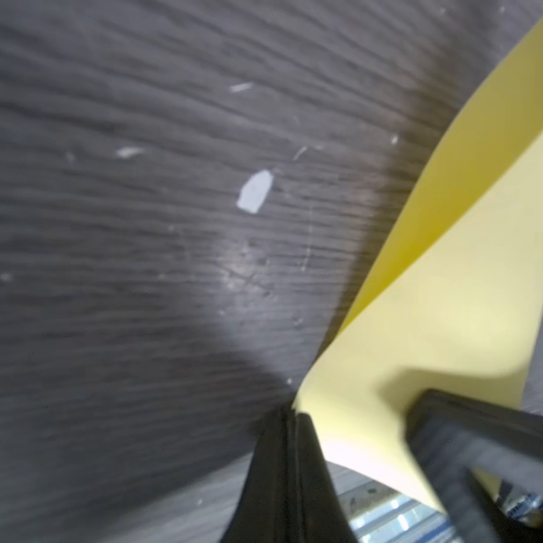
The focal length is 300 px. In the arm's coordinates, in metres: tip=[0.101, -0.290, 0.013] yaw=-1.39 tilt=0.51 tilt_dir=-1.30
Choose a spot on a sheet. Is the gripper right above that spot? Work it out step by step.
Sheet: at (450, 302)
Where the gripper would land: (277, 434)
Offset right in the picture ≈ 0.041 m
Offset up in the picture ≈ 0.043 m
Picture right, in the arm's axes = (cos(yaw), sin(yaw)) = (cos(-1.39), sin(-1.39)) = (0.180, -0.984)
Picture up, in the arm's axes = (-sin(yaw), cos(yaw)) = (0.984, 0.180)
Move = offset right × picture right + offset up × picture up = 0.041 × (0.180, -0.984) + 0.043 × (0.984, 0.180) = (0.050, -0.033) m
Target = tip + move = (0.101, -0.290) + (0.050, -0.033) = (0.151, -0.323) m
Length of the move = √(0.050² + (-0.033)²) = 0.060 m
Lined up (within 0.02 m)? 0.060 ≥ 0.02, so no
